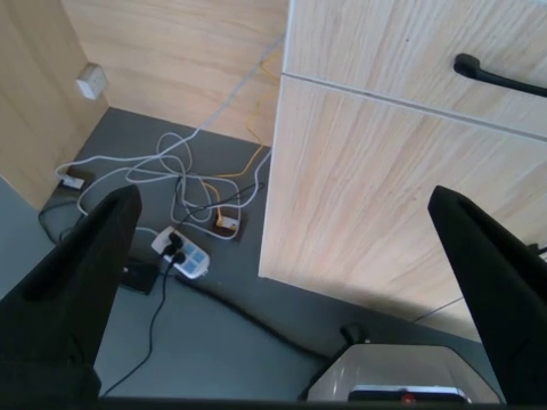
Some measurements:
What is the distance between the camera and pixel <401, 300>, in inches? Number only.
35.1
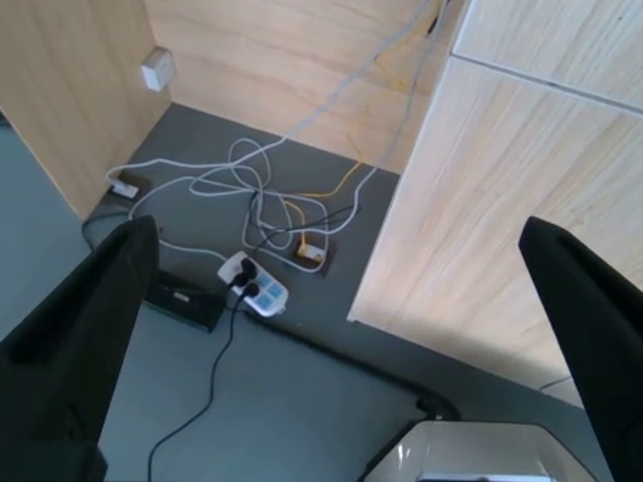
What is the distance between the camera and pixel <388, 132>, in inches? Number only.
44.7
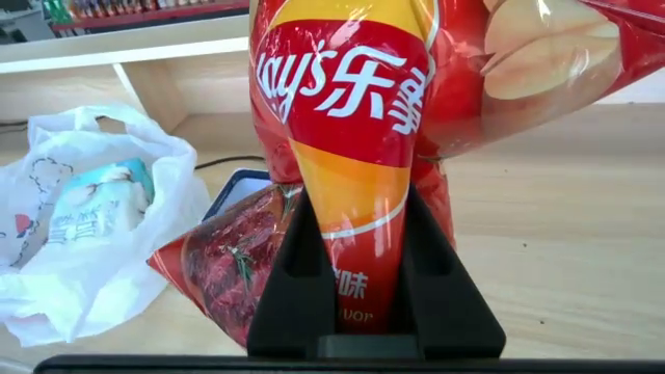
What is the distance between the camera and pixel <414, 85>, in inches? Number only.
3.0
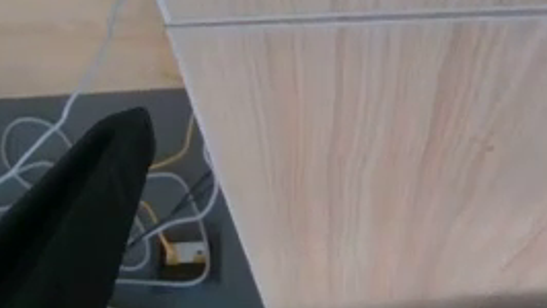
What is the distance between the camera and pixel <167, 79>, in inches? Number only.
45.9
